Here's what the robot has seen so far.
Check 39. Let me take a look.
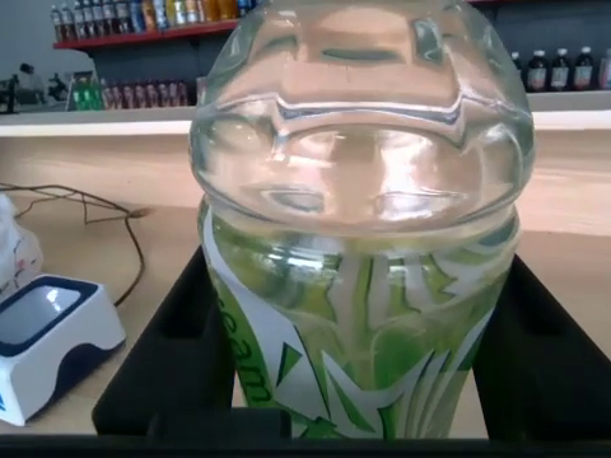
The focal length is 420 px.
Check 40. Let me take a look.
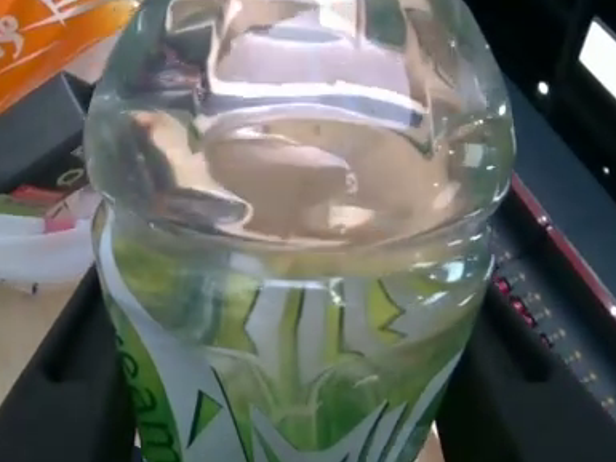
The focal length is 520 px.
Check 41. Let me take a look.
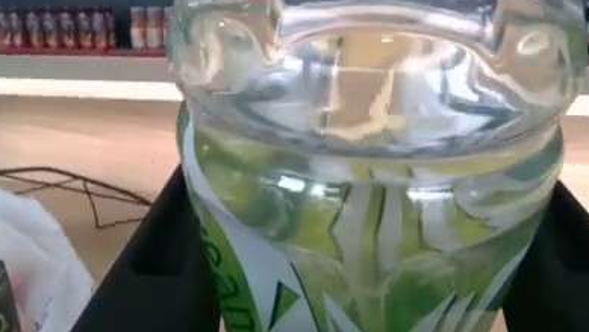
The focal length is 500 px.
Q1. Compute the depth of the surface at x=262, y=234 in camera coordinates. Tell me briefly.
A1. Close to 7.5 cm.

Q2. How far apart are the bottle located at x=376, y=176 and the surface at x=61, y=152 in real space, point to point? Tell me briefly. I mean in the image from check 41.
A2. I get 67.6 cm.

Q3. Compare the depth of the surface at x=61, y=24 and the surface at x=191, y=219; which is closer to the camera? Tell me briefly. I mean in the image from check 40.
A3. Should be the surface at x=191, y=219.

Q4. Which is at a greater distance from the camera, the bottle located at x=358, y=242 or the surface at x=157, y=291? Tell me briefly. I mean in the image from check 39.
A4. That's the surface at x=157, y=291.

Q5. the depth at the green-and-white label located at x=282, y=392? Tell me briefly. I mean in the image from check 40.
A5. 7.4 cm from the camera.

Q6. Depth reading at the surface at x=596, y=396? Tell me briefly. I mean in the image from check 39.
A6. I'd estimate 6.5 cm.

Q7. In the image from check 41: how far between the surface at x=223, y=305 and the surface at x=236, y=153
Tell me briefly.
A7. approx 3.2 cm

